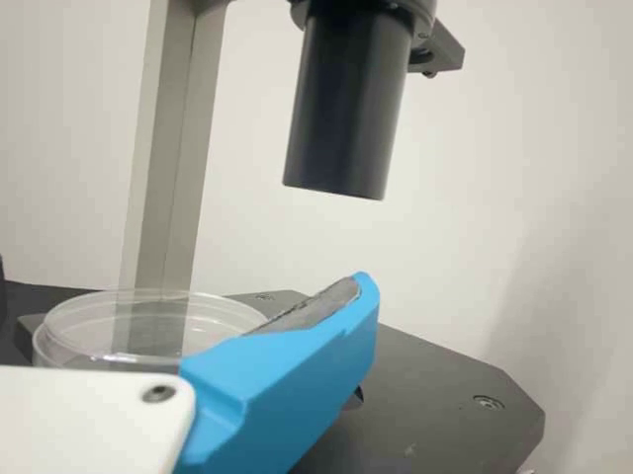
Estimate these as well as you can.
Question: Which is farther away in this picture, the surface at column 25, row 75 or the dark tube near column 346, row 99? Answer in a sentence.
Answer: In this photo, of the surface at column 25, row 75 and the dark tube near column 346, row 99, the more distant one is the surface at column 25, row 75.

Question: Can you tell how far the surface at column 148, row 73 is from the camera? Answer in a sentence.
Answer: The surface at column 148, row 73 is at a depth of 27 centimetres.

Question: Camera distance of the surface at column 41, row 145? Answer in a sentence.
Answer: The surface at column 41, row 145 has a depth from the camera of 79 centimetres.

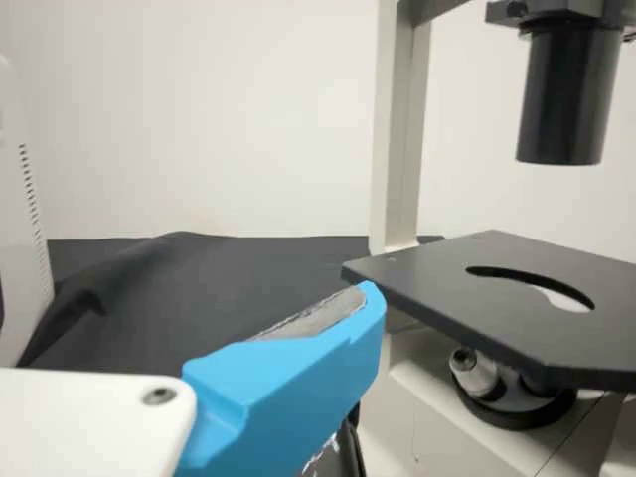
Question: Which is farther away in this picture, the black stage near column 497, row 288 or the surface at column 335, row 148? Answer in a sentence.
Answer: In this photo, of the black stage near column 497, row 288 and the surface at column 335, row 148, the more distant one is the surface at column 335, row 148.

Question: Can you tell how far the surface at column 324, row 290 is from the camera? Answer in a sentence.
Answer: The surface at column 324, row 290 is at a depth of 83 centimetres.

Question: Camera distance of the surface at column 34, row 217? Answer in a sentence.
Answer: The surface at column 34, row 217 has a depth from the camera of 61 centimetres.

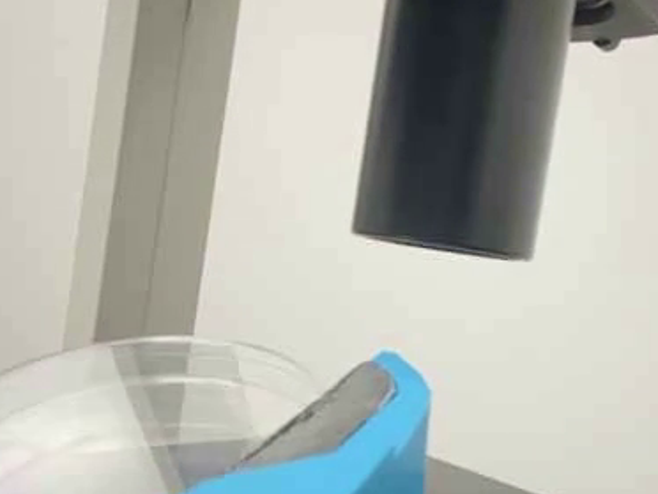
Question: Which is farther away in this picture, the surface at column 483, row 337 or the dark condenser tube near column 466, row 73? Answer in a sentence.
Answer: In this photo, of the surface at column 483, row 337 and the dark condenser tube near column 466, row 73, the more distant one is the surface at column 483, row 337.

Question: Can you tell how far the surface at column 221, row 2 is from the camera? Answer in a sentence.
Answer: The surface at column 221, row 2 is at a depth of 30 centimetres.

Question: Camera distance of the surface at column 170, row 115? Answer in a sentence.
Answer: The surface at column 170, row 115 has a depth from the camera of 30 centimetres.

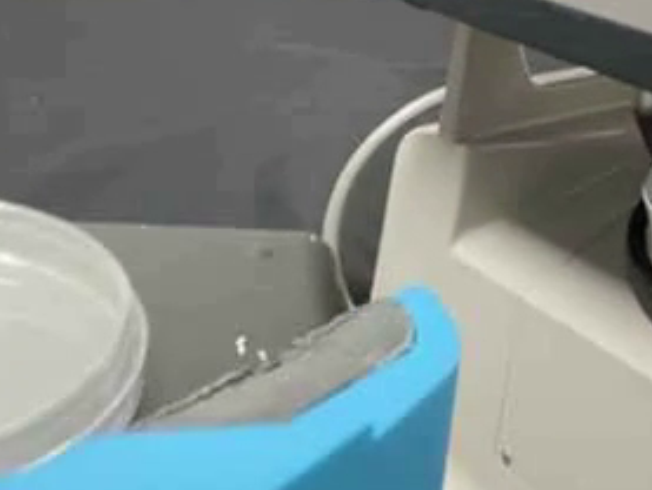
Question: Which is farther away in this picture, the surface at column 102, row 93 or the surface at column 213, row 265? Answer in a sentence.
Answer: In this photo, of the surface at column 102, row 93 and the surface at column 213, row 265, the more distant one is the surface at column 102, row 93.

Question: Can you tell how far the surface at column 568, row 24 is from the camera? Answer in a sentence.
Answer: The surface at column 568, row 24 is at a depth of 22 centimetres.

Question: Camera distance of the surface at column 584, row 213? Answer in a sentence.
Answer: The surface at column 584, row 213 has a depth from the camera of 33 centimetres.

